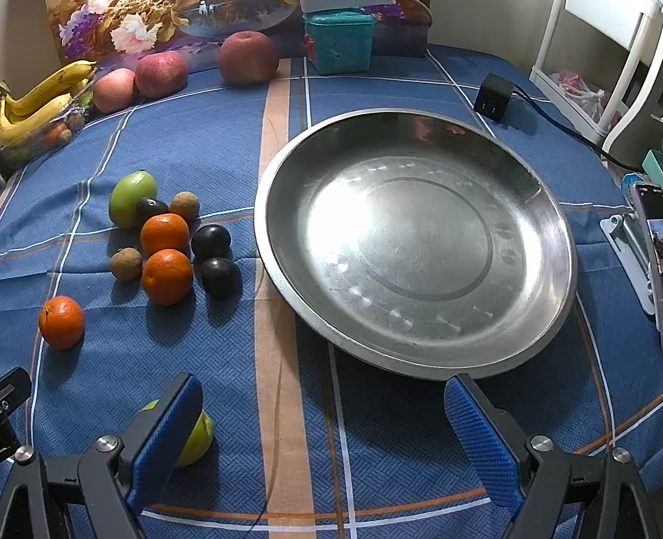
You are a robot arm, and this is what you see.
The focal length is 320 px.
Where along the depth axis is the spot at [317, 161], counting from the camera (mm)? From the lens, the spot at [317, 161] is about 254mm away.
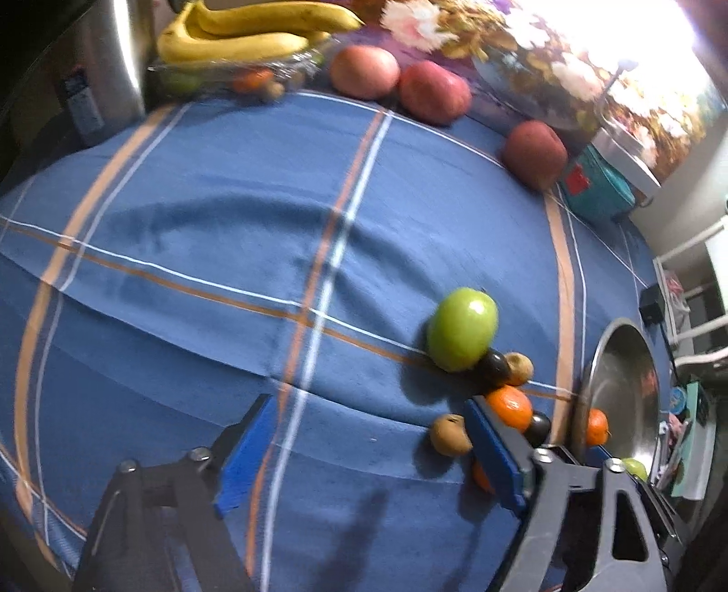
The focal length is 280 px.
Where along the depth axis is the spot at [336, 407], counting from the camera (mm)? From the lens, the spot at [336, 407] is about 148mm away.
